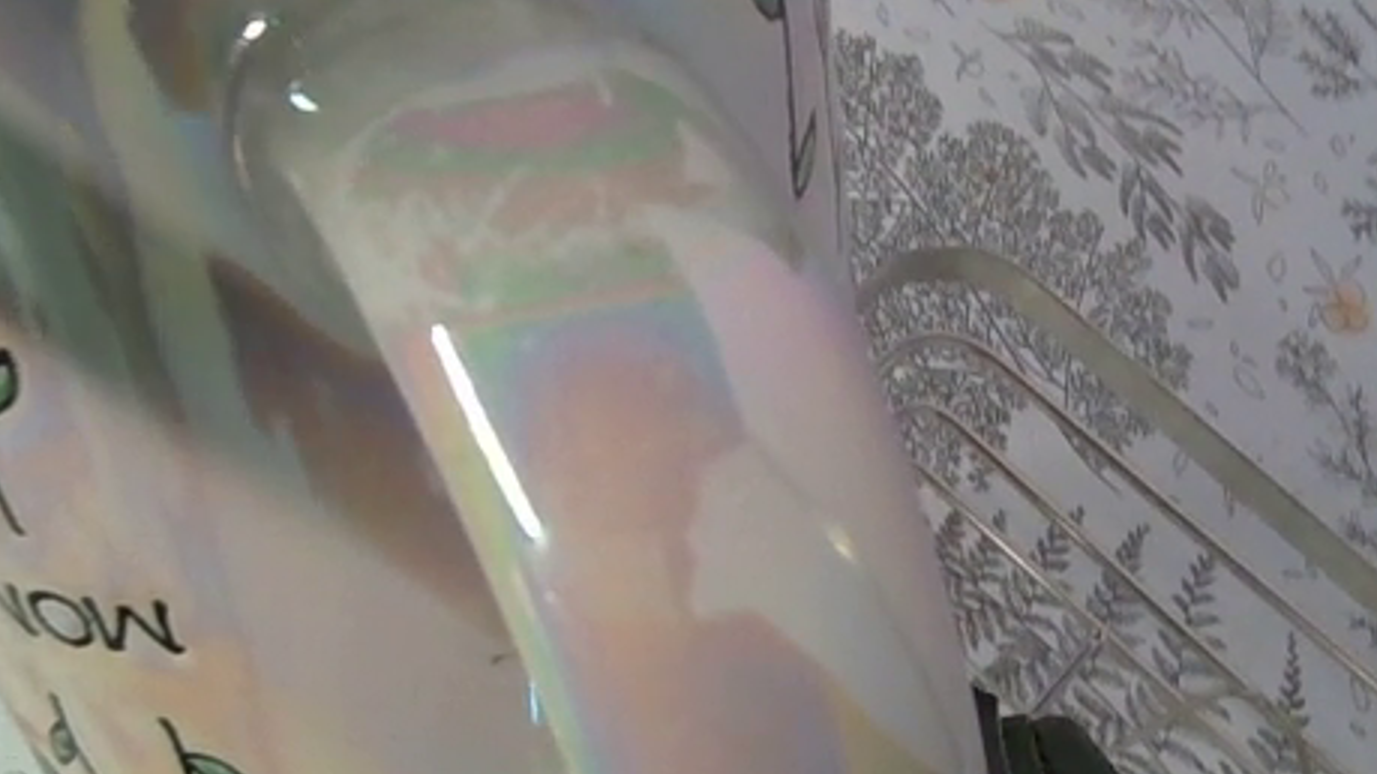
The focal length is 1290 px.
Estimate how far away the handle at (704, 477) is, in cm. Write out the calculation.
Actual size ≈ 2.0 cm
Edge pixels: (492, 586), (876, 389)
Size in pixels = √((876 − 492)² + (586 − 389)²) = 432 px
Depth = focal length × actual size / size in pixels = 1290 × 2.0 / 432 = 6.0 cm
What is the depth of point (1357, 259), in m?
0.380
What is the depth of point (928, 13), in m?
0.396
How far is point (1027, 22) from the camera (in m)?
0.399
